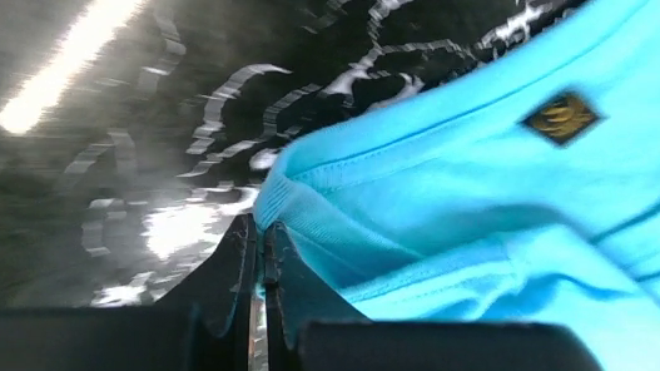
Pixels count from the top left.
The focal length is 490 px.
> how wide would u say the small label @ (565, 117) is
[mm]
15 millimeters
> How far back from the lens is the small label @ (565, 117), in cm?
14.6 centimeters
